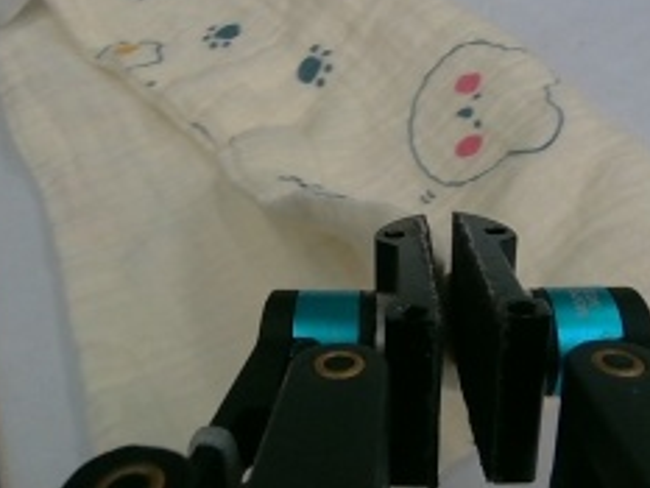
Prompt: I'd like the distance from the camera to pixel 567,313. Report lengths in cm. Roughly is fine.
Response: 8

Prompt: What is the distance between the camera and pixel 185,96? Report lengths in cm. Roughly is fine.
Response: 22

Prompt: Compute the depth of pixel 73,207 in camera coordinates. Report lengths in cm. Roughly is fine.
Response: 21

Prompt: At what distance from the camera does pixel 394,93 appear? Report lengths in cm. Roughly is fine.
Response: 19

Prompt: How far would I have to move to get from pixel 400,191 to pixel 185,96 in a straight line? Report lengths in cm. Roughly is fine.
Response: 9

